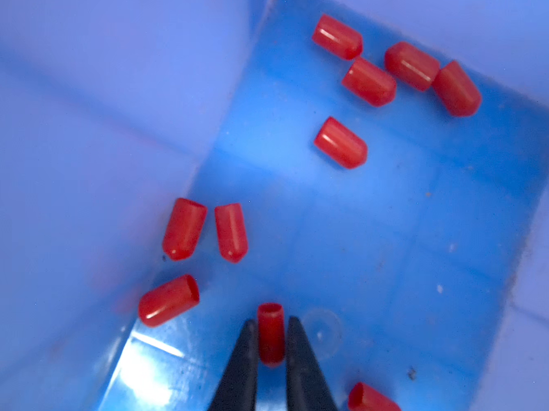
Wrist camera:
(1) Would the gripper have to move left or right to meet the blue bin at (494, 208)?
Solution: right
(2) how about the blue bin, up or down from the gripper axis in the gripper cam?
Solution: up
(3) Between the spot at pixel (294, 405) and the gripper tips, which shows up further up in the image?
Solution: the gripper tips
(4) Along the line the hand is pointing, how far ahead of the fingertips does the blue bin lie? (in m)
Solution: 0.029 m
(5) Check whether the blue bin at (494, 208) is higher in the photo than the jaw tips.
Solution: yes
